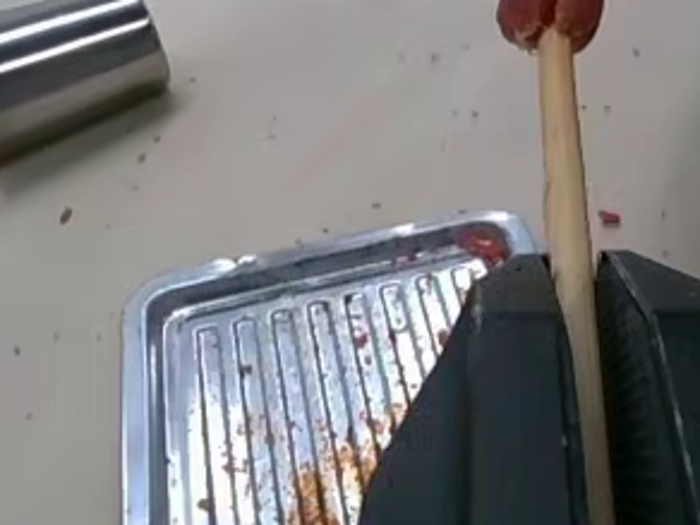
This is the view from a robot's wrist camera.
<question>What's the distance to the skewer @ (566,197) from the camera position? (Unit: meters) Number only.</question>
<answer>0.102</answer>
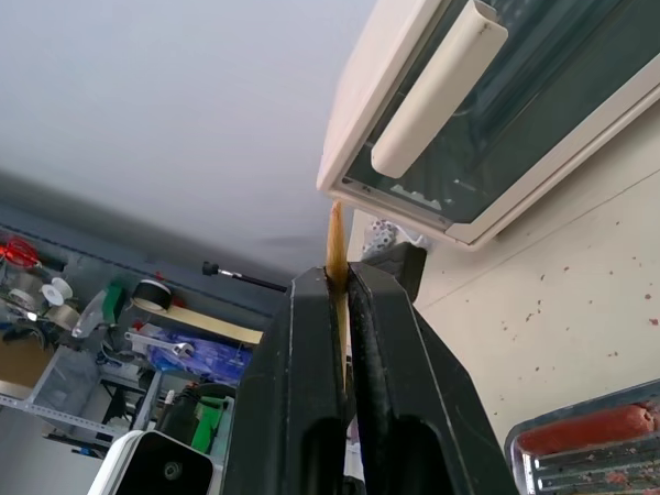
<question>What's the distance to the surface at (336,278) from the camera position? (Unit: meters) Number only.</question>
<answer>0.094</answer>
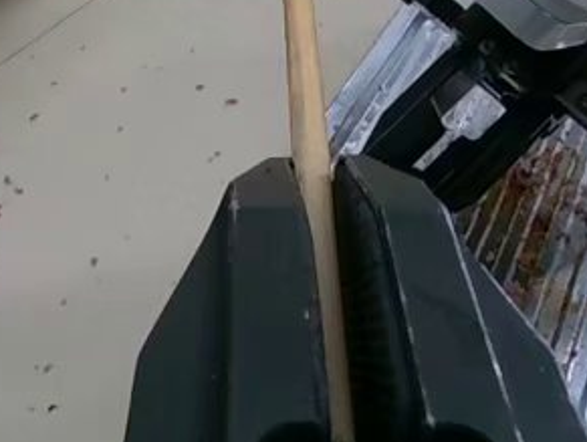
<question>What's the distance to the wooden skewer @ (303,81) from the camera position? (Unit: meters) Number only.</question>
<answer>0.113</answer>
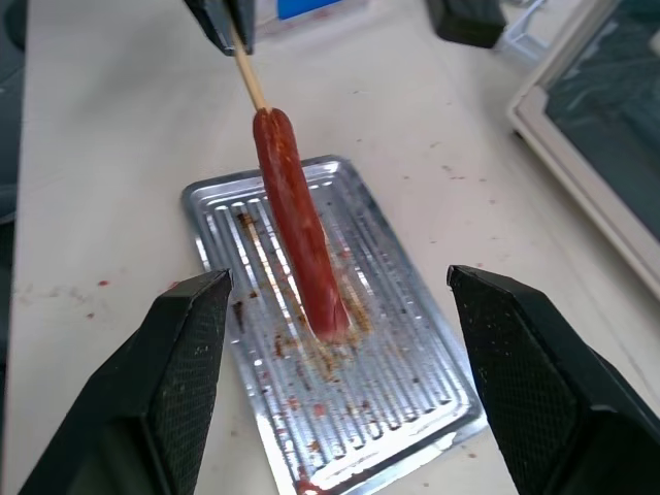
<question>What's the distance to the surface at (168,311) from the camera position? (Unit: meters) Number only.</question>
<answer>0.072</answer>
